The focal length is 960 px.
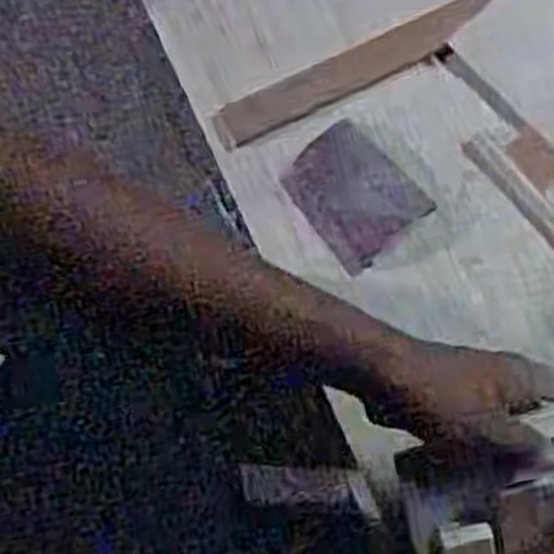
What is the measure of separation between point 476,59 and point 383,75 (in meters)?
0.08

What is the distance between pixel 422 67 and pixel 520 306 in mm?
203

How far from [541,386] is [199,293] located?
0.739 ft

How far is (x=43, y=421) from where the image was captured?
52.7 centimetres

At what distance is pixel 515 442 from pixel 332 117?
0.29 meters

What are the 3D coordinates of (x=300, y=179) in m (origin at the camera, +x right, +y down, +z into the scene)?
(0.018, -0.075, 0.732)

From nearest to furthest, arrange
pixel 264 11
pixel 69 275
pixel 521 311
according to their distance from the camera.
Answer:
1. pixel 69 275
2. pixel 521 311
3. pixel 264 11

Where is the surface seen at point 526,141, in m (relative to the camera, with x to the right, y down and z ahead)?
(0.196, -0.106, 0.735)

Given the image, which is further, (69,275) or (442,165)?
(442,165)

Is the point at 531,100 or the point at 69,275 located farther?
the point at 531,100

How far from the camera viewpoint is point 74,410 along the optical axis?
530 millimetres

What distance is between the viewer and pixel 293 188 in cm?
72.9

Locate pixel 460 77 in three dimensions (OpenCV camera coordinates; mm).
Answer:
(146, -159, 743)

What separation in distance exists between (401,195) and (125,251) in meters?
0.28

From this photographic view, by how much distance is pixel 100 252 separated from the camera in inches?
20.79

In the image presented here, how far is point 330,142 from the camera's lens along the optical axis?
2.419 feet

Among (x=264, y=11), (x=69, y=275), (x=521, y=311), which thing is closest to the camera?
(x=69, y=275)

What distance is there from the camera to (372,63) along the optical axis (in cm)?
74.6

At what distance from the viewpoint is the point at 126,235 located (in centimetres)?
53.1

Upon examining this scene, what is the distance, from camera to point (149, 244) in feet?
1.74

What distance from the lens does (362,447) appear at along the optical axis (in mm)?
579

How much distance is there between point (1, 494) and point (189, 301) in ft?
0.45

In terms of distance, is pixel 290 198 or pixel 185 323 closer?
pixel 185 323
